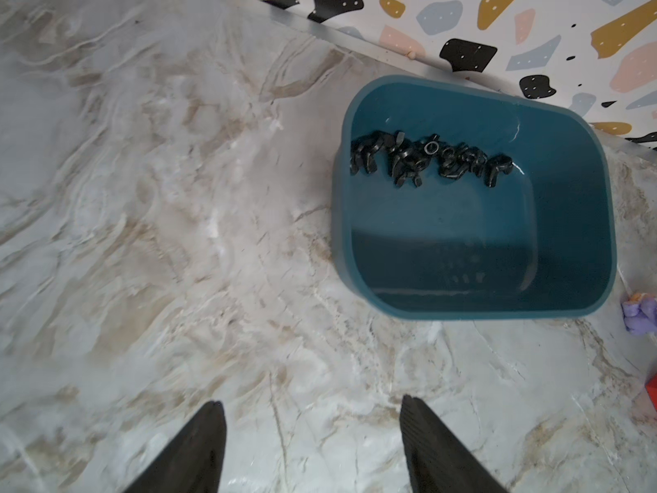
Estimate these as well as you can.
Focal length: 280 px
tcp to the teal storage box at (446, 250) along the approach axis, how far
About 180 mm

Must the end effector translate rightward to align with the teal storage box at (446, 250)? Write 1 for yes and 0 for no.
1

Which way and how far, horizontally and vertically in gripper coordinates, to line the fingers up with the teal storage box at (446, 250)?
129 mm right, then 29 mm down

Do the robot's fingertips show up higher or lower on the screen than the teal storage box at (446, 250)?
Lower

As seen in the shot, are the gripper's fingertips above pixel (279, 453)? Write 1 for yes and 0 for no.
1

